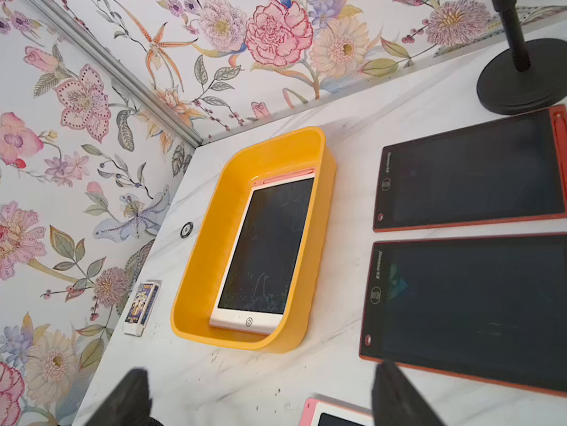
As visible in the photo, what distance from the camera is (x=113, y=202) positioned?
0.880 m

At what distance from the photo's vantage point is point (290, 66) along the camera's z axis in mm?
744

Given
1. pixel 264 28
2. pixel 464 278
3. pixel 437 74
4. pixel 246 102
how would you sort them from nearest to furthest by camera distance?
pixel 464 278 → pixel 437 74 → pixel 264 28 → pixel 246 102

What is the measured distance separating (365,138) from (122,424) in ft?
1.956

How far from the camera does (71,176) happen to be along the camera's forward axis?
80.2 cm

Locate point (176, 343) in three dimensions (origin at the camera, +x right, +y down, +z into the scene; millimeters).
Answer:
(-201, 223, 655)

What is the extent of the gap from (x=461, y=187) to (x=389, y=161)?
0.117 metres

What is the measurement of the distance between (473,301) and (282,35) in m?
0.542

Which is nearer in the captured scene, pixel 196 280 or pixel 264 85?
pixel 196 280

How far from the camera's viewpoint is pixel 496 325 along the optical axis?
38.2cm

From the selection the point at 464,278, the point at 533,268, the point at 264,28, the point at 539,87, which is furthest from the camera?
the point at 264,28

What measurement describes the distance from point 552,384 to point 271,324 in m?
0.322

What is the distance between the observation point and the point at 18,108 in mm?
720

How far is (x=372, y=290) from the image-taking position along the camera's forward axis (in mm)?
475

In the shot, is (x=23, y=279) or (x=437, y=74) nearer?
(x=437, y=74)

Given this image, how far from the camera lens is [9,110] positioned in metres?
0.707

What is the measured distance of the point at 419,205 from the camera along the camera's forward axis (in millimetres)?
496

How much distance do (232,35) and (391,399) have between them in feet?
2.455

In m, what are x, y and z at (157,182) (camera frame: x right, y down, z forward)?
(-0.362, -0.084, 0.981)

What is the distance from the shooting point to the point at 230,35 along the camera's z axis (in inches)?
28.23

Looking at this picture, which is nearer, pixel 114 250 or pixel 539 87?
pixel 539 87

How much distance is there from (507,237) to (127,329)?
700 millimetres

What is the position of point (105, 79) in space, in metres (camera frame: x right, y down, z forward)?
(-0.467, -0.325, 0.872)
